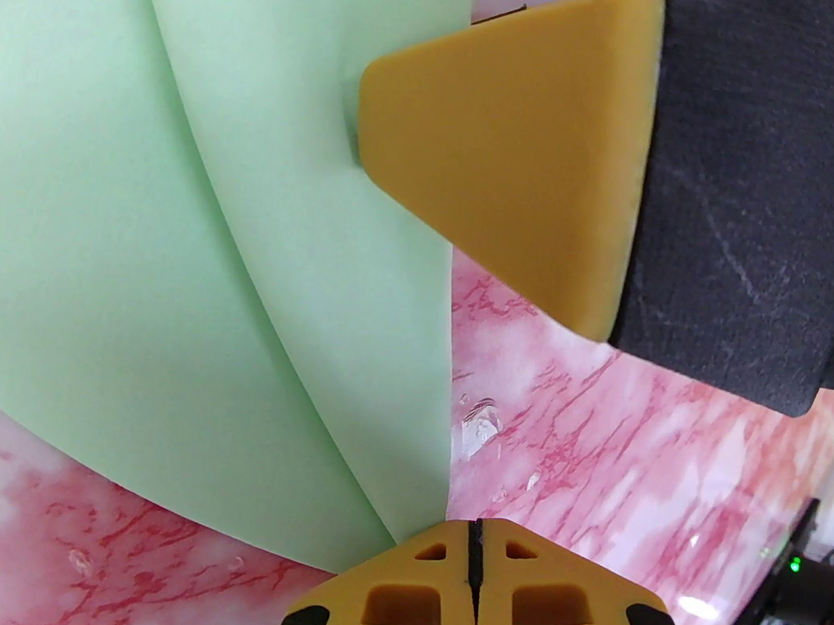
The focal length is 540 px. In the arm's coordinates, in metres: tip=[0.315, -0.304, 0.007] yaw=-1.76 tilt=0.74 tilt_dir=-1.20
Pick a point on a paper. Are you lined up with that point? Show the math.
Paper: pixel (127, 340)
Spot straight below the gripper: (434, 518)
Gap right in the image: about -0.049 m
Gap up in the image: about 0.042 m
Image right, in the arm's axes = (cos(yaw), sin(yaw)) = (cos(-1.76), sin(-1.76)) = (-0.188, -0.982)
Image up, in the arm's axes = (-sin(yaw), cos(yaw)) = (0.982, -0.188)
Move = gap right * image right + gap up * image up = -0.049 * (-0.188, -0.982) + 0.042 * (0.982, -0.188) = (0.050, 0.040) m
Goal = tip + move = (0.315, -0.304) + (0.050, 0.040) = (0.365, -0.264) m
Distance to move = sqrt(0.050^2 + 0.040^2) = 0.064 m
Lined up (within 0.02 m)? 0.064 >= 0.02, so no
